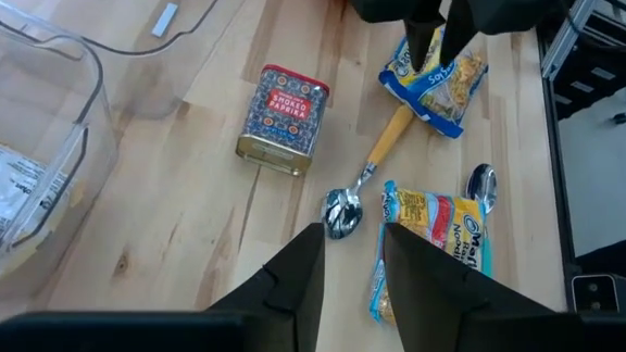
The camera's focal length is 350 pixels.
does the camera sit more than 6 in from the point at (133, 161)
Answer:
yes
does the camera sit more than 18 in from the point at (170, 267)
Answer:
no
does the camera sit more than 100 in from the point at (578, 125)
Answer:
no
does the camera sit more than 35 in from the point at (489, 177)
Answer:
no
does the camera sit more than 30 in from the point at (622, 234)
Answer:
yes
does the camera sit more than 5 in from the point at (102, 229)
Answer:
yes
